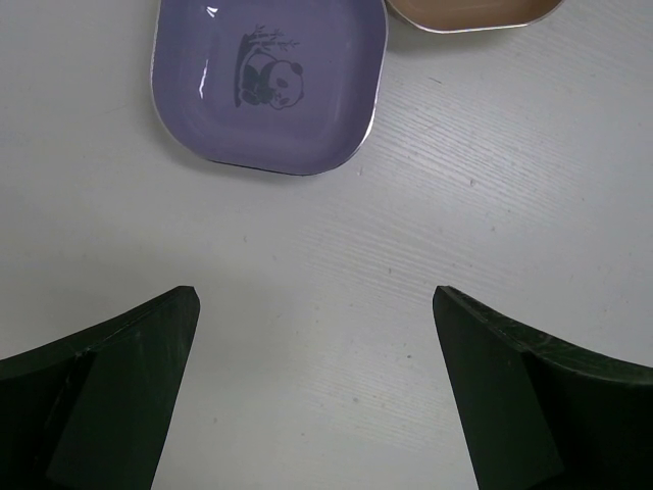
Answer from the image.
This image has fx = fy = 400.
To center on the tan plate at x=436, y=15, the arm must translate right.
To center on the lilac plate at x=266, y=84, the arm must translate left.
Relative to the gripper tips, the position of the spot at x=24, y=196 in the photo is higher.
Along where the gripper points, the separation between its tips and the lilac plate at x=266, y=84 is 0.189 meters.
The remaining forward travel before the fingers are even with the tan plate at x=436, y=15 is 0.229 meters.
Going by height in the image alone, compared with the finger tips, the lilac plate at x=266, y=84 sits higher.
